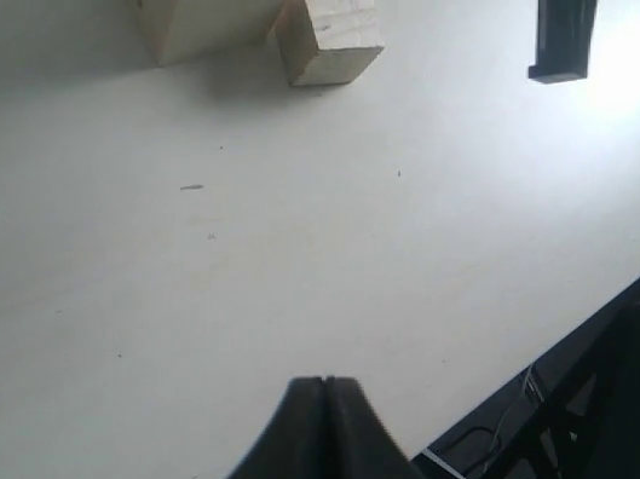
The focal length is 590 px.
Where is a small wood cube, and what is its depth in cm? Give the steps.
Location: (329, 39)
Endpoints: (278, 42), (382, 42)
Apparent size = 382 - 278 = 104 px
Physical size: about 7.0 cm
Distance from the camera = focal length * physical size / apparent size = 590 * 7.0 / 104 = 39.7 cm
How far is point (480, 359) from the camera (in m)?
0.42
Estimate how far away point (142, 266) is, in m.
0.34
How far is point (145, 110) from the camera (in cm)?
35.9
